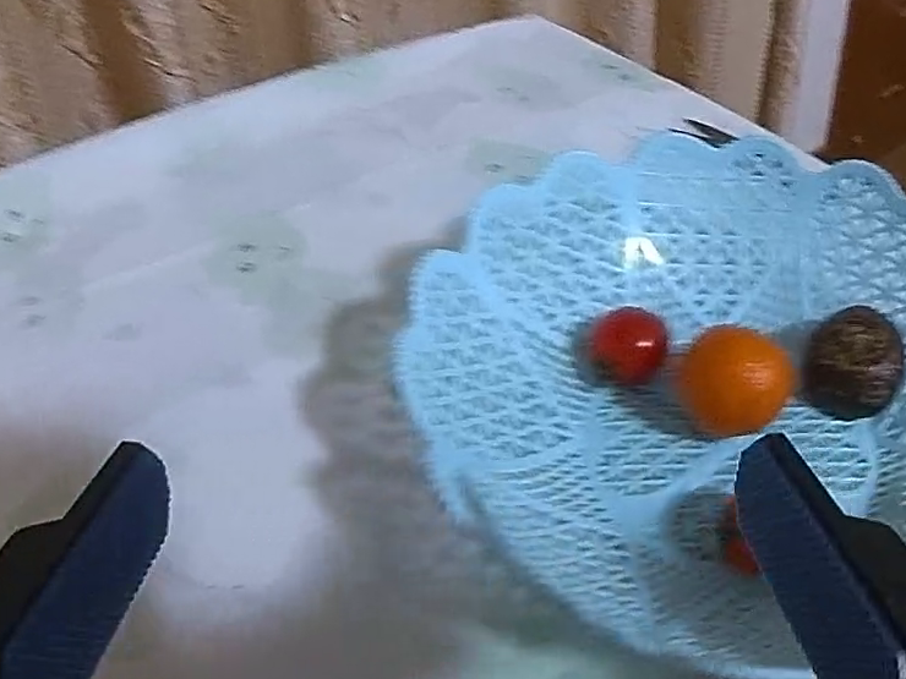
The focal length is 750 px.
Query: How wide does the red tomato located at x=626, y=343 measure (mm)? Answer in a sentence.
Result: The red tomato located at x=626, y=343 has a width of 27 mm.
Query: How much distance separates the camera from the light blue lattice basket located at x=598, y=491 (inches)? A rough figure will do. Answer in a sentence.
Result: Measured from the camera, the light blue lattice basket located at x=598, y=491 is 9 in away.
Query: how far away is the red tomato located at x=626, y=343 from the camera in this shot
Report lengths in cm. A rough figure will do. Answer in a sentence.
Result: Relative to the camera, the red tomato located at x=626, y=343 sits at a depth of 25 cm.
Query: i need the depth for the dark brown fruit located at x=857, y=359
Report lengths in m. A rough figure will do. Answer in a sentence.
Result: The depth of the dark brown fruit located at x=857, y=359 is 0.23 m.
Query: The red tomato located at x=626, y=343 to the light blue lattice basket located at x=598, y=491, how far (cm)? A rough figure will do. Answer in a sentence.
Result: Between the red tomato located at x=626, y=343 and the light blue lattice basket located at x=598, y=491, the distance is 5 cm.
